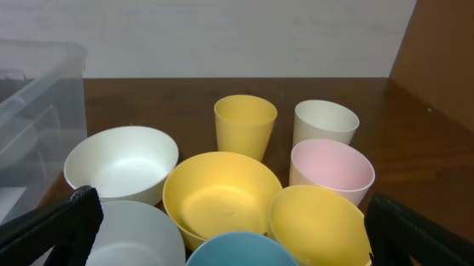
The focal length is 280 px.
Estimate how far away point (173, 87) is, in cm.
57.7
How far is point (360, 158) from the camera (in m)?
0.275
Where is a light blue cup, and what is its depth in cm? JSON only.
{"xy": [237, 248], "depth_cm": 19.3}
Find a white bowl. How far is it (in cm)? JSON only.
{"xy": [122, 162], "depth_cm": 35.6}
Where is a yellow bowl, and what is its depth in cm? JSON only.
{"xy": [220, 188], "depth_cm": 33.3}
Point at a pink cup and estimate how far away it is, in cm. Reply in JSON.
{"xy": [330, 166], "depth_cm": 30.6}
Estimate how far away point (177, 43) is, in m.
0.582
